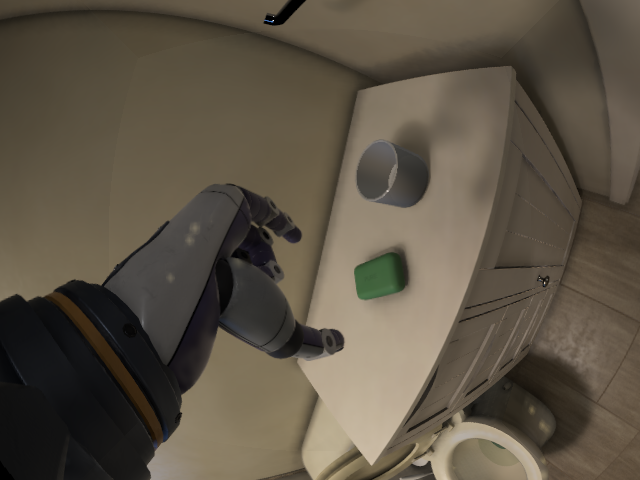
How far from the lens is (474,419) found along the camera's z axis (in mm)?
561

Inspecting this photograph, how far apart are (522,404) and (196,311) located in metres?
1.122

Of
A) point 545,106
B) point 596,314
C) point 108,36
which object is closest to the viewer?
point 108,36

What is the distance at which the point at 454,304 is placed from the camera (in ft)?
0.885

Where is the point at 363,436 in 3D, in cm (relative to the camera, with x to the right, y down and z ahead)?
(7.3, 33.1, 36.6)

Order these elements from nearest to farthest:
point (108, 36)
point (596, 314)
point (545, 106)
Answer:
point (108, 36)
point (545, 106)
point (596, 314)

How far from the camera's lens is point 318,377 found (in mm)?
504

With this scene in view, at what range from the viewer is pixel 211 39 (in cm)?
31.5

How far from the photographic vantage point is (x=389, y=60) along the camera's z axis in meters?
0.366

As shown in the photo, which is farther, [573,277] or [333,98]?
[573,277]

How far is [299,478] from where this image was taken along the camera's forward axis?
0.771m

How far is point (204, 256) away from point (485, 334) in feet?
1.488

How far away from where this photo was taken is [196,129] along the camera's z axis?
14.05 inches

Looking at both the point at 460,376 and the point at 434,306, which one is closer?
the point at 434,306

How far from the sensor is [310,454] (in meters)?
0.652

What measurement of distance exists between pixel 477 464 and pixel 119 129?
1308 millimetres

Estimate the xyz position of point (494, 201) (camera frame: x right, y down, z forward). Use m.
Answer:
(0.182, -0.040, 0.238)

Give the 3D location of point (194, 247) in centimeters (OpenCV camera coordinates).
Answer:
(-4.3, 0.3, 8.6)

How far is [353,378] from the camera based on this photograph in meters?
0.409

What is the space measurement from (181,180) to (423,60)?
42.0cm

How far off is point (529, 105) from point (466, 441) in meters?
0.980

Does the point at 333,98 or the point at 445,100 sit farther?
the point at 333,98

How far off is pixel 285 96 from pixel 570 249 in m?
0.999
